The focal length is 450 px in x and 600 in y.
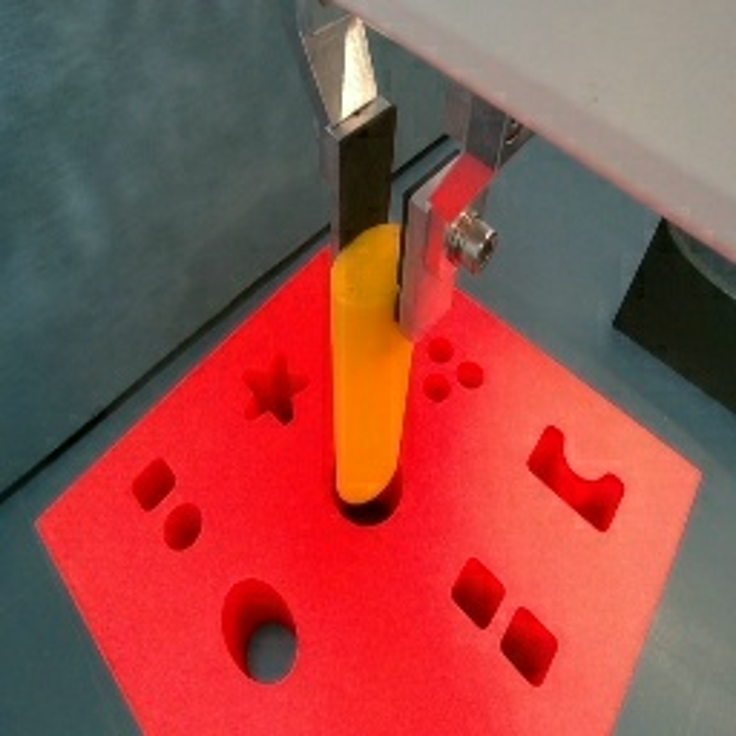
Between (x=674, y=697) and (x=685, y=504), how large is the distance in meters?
0.072

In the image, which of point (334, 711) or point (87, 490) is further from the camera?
point (87, 490)

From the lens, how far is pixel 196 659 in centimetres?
18.2

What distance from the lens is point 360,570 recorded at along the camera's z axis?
0.652ft

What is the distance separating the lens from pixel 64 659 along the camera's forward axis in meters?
0.228

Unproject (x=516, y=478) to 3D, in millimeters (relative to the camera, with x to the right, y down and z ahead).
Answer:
(76, 39, 218)

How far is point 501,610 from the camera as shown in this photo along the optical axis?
0.621ft

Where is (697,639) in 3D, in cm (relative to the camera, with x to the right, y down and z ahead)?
(17.4, 10.4, 22.9)

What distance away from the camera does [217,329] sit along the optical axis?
331mm

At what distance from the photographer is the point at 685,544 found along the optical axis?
0.830 feet

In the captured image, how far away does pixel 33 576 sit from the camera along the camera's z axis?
249 millimetres

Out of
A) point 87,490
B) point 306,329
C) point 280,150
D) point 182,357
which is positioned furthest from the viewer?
point 280,150

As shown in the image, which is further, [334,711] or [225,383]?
[225,383]

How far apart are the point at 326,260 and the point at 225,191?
0.099 m

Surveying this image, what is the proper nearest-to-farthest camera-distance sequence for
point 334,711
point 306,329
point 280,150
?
1. point 334,711
2. point 306,329
3. point 280,150

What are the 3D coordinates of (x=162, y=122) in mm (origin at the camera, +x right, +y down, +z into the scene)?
(-137, -130, 312)

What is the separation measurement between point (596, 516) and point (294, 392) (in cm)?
16.6

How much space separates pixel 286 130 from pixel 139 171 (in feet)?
0.374

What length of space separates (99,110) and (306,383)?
0.197 meters

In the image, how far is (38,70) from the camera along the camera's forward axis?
0.275 meters

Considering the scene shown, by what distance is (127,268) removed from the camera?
303mm

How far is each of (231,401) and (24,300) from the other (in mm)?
147

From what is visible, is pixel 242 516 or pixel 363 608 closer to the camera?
pixel 363 608
